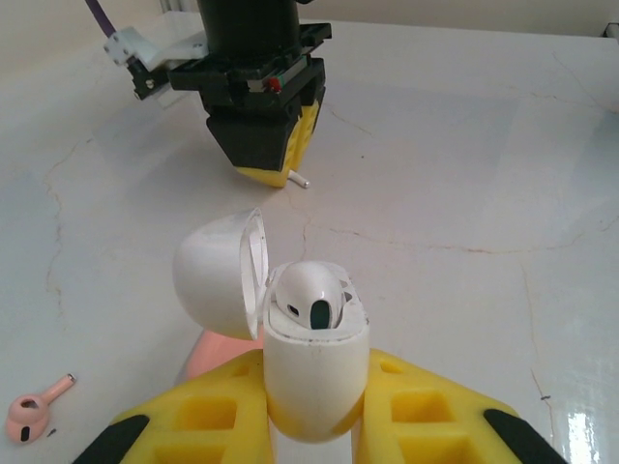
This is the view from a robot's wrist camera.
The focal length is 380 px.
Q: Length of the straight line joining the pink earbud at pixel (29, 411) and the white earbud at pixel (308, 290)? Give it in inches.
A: 6.6
